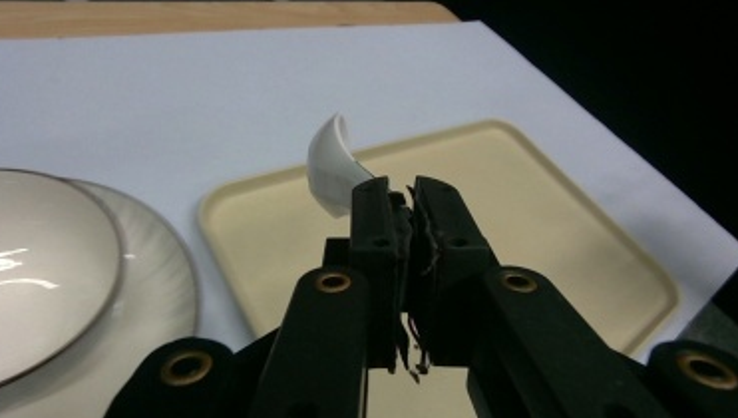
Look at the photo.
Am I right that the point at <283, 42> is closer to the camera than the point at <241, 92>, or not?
No
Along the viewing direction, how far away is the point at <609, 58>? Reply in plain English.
From the viewpoint of this photo, the point at <609, 58> is 101.0 centimeters away.
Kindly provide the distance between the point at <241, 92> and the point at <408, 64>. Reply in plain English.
Going straight from the point at <241, 92> to the point at <408, 64> covers 23.5 centimeters.
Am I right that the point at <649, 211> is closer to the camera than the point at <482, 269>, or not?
No
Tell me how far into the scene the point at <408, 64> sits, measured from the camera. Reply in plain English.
The point at <408, 64> has a depth from the camera of 55.4 centimeters.
